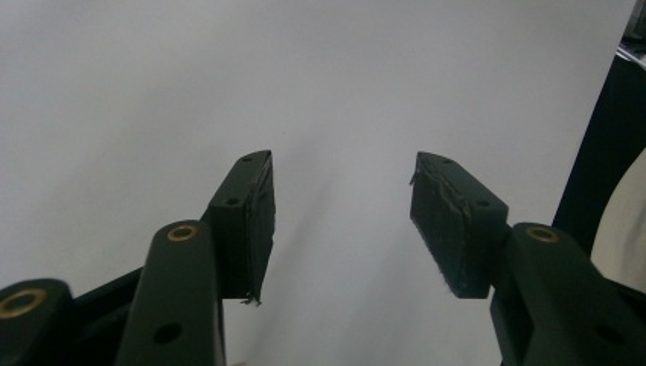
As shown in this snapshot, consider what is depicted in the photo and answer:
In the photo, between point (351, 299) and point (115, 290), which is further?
point (351, 299)

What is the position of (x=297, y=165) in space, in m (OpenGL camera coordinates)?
(-0.013, 0.009, -0.171)

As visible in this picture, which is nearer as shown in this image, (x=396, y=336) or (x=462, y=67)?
(x=396, y=336)

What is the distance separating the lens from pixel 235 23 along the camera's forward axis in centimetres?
18.6

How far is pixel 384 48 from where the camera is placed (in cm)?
19.9

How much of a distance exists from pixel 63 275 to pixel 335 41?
0.179 metres

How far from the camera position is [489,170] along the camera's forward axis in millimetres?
189

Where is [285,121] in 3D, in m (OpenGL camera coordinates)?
(-0.020, 0.033, -0.176)

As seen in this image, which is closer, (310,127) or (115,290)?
(115,290)

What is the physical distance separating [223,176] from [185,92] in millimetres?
50

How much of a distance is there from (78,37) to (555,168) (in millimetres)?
276

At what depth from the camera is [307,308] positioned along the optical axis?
0.153 metres

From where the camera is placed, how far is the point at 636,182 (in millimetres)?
277

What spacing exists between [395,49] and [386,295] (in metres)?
0.141

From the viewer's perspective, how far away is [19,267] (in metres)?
0.139

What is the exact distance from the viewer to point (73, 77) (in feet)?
0.538

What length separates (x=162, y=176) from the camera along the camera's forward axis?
0.158 m

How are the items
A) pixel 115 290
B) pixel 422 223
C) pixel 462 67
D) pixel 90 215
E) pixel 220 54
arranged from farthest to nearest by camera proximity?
pixel 462 67 > pixel 220 54 > pixel 90 215 > pixel 422 223 > pixel 115 290

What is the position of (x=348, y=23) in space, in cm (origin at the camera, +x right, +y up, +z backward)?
(1.5, 9.6, -19.9)

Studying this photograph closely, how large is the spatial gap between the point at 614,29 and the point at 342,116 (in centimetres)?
21.7

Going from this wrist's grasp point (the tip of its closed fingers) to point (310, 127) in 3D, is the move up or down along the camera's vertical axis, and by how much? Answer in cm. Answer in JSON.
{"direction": "up", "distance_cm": 2.5}

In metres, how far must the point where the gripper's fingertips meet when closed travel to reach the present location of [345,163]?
0.068

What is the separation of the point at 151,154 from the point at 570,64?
265 mm

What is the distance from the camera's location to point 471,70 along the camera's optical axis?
205mm

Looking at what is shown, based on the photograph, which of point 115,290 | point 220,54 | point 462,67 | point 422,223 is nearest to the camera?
point 115,290

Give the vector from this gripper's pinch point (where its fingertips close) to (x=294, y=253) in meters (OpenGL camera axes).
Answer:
(-0.018, -0.039, -0.051)

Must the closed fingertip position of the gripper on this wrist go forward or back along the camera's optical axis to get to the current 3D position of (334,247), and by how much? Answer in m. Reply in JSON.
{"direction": "forward", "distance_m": 0.055}
